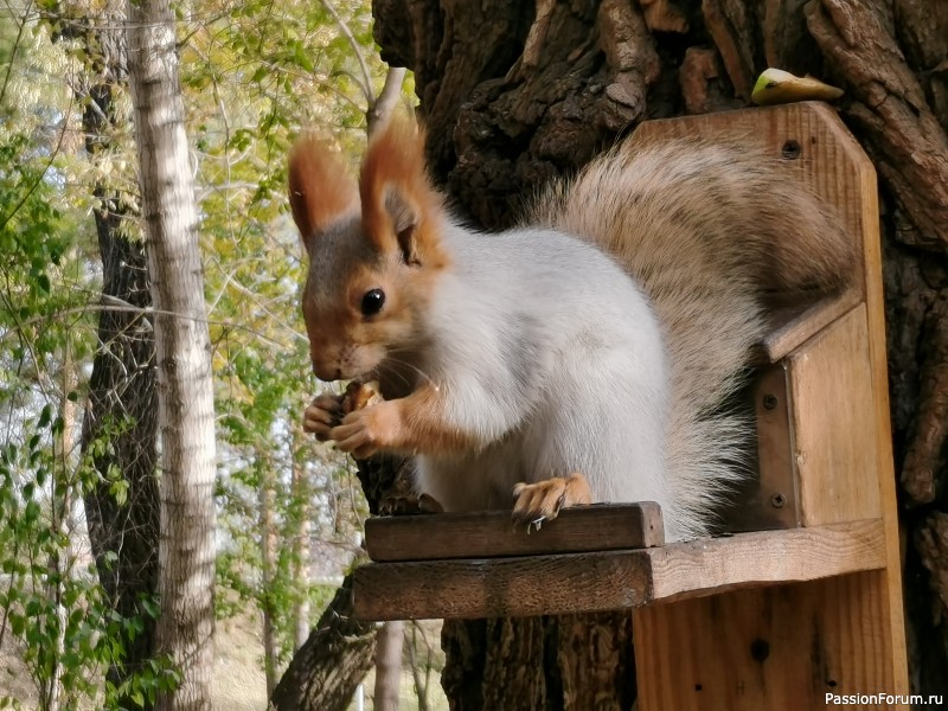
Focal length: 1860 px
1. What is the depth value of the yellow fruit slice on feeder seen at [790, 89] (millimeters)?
980
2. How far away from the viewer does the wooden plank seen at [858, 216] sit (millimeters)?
956
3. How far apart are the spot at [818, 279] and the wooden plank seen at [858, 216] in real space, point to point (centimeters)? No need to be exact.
4
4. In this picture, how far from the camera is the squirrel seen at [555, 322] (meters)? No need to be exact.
0.86
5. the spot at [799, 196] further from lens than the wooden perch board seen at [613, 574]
yes
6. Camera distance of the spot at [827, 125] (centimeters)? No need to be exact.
97
